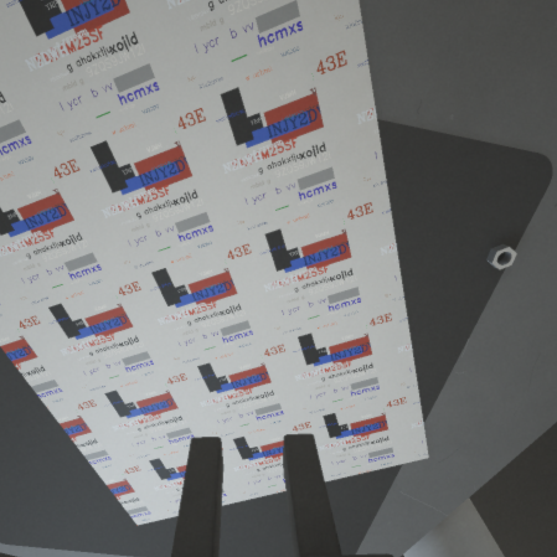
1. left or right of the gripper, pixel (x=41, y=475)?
left
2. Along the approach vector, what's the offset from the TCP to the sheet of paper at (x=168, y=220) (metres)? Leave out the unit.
0.077
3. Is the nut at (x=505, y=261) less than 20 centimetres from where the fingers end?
yes
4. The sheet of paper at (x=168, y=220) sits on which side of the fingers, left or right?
left
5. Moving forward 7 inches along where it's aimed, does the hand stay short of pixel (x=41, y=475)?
no
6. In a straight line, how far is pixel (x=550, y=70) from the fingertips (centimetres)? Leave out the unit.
18.4
